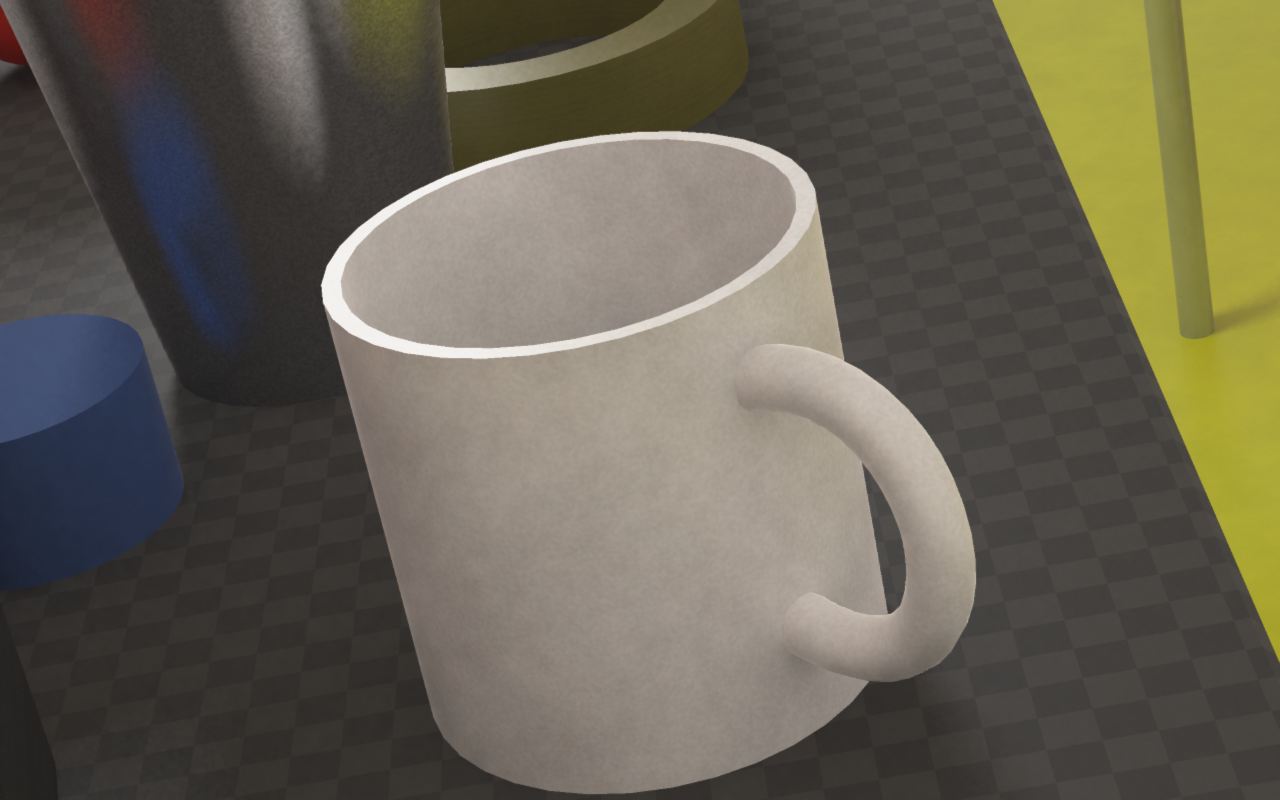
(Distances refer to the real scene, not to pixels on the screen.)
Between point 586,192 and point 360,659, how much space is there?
90mm

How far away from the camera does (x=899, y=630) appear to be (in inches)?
16.22

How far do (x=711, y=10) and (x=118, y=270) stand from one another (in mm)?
152

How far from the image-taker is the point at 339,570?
517 mm

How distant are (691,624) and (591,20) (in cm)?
33.7

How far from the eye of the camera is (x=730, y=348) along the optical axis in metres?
0.412

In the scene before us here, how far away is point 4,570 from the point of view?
532 millimetres

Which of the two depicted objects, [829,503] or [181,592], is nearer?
[829,503]

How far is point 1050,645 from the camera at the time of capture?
0.454 meters

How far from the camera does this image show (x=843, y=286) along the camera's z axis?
1.908ft

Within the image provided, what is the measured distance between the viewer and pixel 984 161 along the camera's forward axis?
0.623 meters

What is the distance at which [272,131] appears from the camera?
545 mm

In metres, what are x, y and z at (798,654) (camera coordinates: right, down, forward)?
(0.024, 0.039, 0.434)

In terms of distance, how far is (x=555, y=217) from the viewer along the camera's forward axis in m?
0.475

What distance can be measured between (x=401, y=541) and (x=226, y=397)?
0.154 m

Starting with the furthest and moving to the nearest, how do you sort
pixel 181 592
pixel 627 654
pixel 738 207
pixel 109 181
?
pixel 109 181
pixel 181 592
pixel 738 207
pixel 627 654

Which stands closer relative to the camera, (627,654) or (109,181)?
(627,654)

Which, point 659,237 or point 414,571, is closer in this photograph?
point 414,571

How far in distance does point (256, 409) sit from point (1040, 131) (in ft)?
0.608

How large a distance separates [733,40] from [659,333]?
0.951 ft

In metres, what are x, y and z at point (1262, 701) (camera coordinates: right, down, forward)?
(0.094, 0.046, 0.430)

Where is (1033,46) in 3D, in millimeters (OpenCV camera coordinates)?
(399, -359, 2883)

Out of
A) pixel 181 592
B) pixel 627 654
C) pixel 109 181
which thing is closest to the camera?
pixel 627 654
